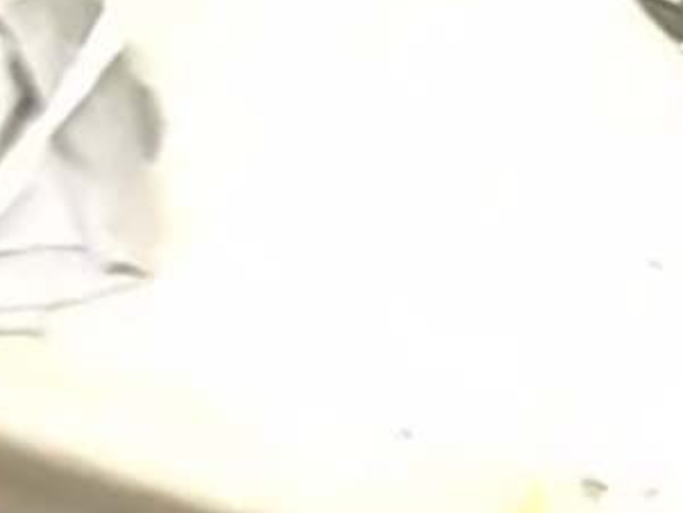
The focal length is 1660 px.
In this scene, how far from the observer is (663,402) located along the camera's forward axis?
0.419m

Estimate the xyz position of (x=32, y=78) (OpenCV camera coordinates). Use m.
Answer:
(-0.080, -0.046, 0.424)

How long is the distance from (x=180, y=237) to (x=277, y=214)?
0.088 feet

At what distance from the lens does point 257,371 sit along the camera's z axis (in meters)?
0.415

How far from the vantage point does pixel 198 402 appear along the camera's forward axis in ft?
1.345

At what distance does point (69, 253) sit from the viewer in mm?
418

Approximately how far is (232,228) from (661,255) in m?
0.113

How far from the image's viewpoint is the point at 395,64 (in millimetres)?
463

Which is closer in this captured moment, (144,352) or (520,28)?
(144,352)

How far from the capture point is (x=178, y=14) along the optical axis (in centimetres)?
44.9

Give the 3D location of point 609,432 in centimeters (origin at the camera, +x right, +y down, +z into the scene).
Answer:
(6.5, 4.3, 41.3)

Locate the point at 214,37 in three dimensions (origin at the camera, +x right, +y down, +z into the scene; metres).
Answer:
(-0.035, -0.060, 0.451)

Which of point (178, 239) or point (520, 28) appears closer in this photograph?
point (178, 239)

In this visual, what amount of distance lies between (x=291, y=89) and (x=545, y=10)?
8.1cm

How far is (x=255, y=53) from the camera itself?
452 millimetres

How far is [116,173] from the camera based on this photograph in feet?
1.403

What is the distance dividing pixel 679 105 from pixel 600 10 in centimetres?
3.8

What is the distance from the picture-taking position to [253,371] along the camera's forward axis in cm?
41.4

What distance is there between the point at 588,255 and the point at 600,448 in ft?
0.182
